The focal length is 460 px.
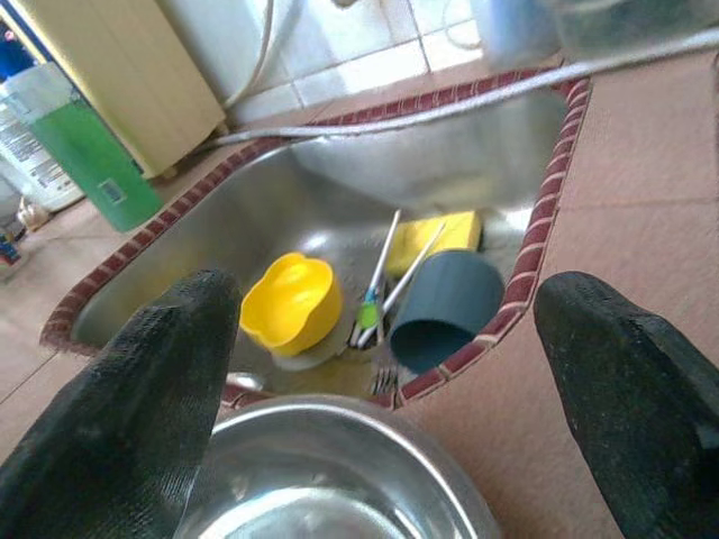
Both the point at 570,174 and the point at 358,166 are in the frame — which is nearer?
the point at 570,174

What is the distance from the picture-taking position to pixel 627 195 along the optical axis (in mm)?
206

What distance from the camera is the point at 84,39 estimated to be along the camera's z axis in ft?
1.605

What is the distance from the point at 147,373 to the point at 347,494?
103mm

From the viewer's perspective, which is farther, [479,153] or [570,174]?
[479,153]

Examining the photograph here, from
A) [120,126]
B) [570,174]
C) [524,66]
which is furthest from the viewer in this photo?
[120,126]

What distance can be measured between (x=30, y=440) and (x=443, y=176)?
436 mm

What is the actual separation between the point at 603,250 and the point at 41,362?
376 mm

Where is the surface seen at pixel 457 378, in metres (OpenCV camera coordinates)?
(0.037, 0.043, 0.168)

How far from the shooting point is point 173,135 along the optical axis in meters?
0.569

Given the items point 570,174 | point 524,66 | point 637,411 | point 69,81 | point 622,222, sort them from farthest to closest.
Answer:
point 69,81, point 524,66, point 570,174, point 622,222, point 637,411

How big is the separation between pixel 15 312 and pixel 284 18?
0.430 metres

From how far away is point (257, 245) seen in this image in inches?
22.55

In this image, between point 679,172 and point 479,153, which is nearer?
point 679,172

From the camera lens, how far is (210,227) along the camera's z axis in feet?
1.727

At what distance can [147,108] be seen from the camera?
1.779 ft

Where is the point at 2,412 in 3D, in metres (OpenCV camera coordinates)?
(-0.235, 0.098, 0.298)

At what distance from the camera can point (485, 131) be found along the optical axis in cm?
39.8

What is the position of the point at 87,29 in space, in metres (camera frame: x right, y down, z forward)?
(-0.297, -0.256, 0.492)

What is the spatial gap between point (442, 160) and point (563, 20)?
16.2 centimetres

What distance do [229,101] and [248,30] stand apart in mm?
110

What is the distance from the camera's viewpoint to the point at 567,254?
0.636ft

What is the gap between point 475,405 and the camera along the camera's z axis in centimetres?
15.6
